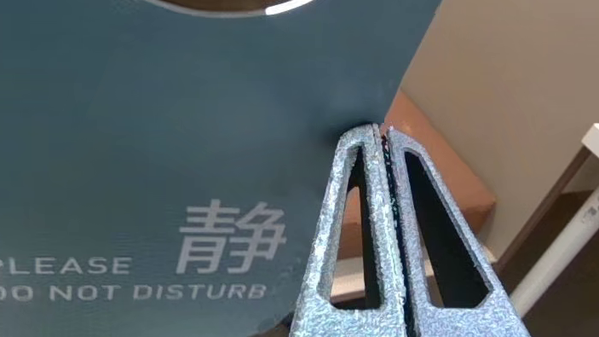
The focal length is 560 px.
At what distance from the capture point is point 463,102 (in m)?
0.988

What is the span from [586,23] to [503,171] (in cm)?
27.0

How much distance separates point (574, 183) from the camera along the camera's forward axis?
850 millimetres

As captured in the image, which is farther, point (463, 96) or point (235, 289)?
point (463, 96)

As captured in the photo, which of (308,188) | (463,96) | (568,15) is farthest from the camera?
(463,96)

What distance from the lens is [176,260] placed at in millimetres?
140

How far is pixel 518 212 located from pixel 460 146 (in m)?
0.169

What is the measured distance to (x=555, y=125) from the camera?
828 millimetres

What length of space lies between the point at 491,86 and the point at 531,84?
0.082 meters

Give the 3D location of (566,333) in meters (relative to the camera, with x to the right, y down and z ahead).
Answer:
(0.736, 0.455, 1.476)

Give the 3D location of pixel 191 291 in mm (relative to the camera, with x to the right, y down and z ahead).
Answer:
(-28, 33, 148)

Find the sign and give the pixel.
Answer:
(107, 131)

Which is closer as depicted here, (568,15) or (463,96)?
(568,15)

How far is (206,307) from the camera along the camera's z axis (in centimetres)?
15.2

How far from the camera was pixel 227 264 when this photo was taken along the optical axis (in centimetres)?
14.4

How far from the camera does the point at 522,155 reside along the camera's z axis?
88.4 centimetres

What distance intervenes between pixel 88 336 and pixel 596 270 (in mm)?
1916

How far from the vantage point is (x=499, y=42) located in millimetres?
911
